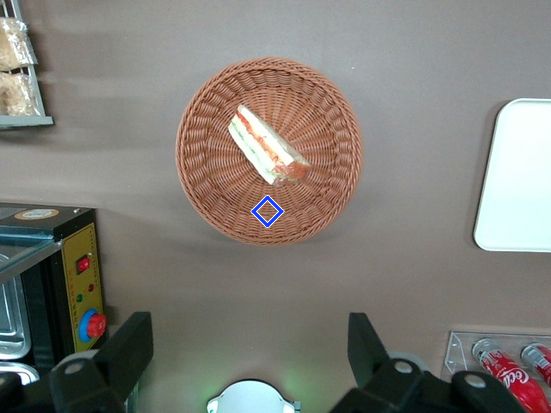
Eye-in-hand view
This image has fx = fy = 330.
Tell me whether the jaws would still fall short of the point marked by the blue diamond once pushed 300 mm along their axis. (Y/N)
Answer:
Y.
